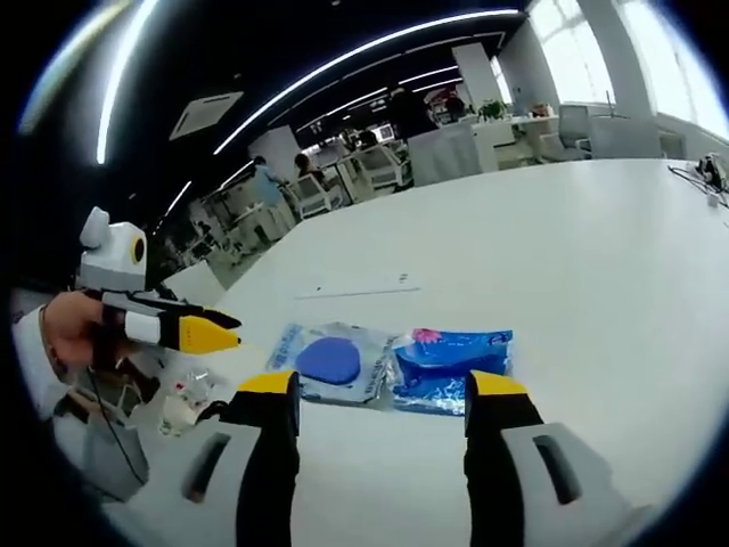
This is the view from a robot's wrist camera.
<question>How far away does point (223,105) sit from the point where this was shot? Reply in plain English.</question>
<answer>Roughly 2266 millimeters from the viewpoint.</answer>
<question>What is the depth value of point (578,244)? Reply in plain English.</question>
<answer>313 millimeters.</answer>
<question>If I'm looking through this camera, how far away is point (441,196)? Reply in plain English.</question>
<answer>733 millimeters, roughly.</answer>
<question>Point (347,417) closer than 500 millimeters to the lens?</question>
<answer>Yes.</answer>
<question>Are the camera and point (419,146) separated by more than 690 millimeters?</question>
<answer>Yes.</answer>
